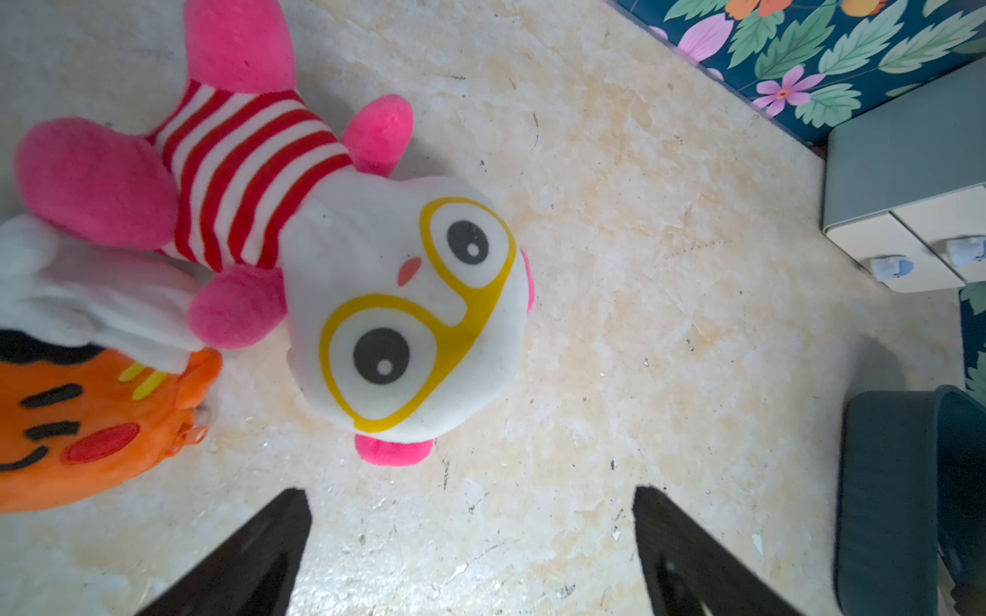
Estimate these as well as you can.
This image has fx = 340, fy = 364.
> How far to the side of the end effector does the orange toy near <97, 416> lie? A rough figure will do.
My estimate is 133 millimetres to the left.
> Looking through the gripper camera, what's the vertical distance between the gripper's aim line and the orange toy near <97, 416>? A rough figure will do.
A correction of 3 millimetres up.
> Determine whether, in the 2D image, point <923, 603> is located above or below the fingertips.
In the 2D image, point <923, 603> is below the fingertips.
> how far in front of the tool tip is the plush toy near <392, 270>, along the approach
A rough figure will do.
60 millimetres along the approach axis.
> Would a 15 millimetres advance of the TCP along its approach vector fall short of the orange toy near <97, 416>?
yes
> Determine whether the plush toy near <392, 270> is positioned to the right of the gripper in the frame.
no
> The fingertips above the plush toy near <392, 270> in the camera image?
No.
